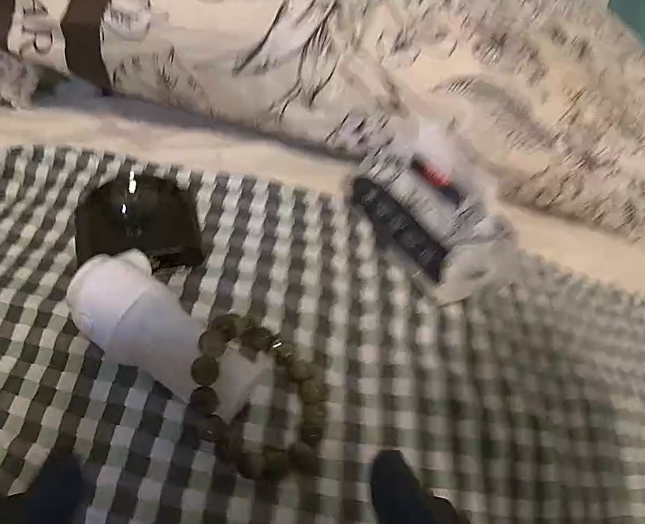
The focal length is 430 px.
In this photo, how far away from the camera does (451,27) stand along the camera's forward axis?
1.077ft

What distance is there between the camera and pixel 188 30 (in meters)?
0.279

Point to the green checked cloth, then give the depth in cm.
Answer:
[485,420], 21.2 cm

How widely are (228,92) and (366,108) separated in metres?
0.107

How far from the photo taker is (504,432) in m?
0.209

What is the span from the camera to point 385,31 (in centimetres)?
31.3

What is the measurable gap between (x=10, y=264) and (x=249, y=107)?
0.703 feet

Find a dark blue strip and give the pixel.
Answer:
[400,221]

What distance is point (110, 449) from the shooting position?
6.02 inches

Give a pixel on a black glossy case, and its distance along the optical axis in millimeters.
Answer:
(139,221), 220 millimeters

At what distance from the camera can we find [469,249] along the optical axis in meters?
0.250

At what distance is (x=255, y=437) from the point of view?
0.177m

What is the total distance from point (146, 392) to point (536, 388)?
0.741 ft

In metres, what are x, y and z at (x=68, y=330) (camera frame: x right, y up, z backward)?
(-0.128, -0.032, -0.189)

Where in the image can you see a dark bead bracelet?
[261, 396]

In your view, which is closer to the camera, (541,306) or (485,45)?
(541,306)

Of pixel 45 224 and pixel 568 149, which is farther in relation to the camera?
pixel 568 149

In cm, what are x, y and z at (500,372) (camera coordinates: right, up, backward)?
(11.0, -6.1, -23.9)

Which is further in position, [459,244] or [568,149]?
[568,149]

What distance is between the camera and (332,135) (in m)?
0.342

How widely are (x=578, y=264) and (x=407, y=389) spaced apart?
25.7 cm

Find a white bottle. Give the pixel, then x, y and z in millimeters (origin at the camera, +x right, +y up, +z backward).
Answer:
(142, 319), at (-77, -24, -173)
